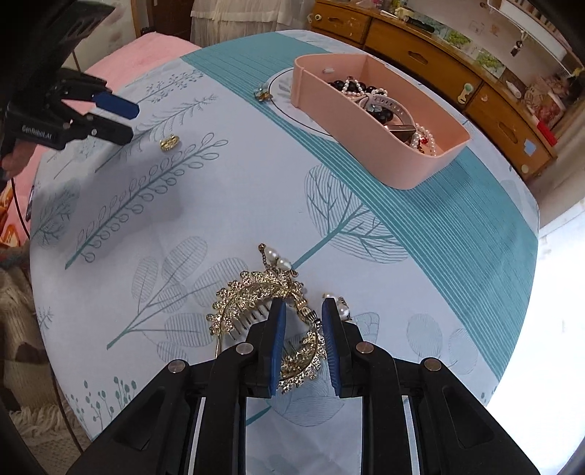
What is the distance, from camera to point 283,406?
11.8 cm

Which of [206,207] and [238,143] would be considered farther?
[238,143]

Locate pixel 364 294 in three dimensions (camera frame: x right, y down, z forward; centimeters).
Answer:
(4.3, 3.0, 15.0)

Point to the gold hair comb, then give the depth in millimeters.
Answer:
[256, 303], 136 millimeters

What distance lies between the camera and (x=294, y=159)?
0.19 metres

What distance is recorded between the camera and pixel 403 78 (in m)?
0.20

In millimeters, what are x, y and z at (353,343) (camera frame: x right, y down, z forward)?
(21, 37, 83)

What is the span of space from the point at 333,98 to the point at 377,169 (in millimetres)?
79

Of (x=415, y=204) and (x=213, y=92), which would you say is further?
(x=213, y=92)

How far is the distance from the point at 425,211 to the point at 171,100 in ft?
1.12

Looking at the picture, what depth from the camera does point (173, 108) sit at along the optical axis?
208 millimetres

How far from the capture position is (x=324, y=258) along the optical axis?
0.514 ft

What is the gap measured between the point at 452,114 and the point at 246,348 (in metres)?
0.46

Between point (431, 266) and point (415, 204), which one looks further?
point (415, 204)

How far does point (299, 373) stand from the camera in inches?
4.89

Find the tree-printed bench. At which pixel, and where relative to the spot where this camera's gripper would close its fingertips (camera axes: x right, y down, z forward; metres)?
(219, 205), offset (-0.065, -0.073, 0.034)

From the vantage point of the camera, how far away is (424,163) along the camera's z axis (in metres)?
0.16

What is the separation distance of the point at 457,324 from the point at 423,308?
41 mm

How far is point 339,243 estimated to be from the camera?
0.16 m
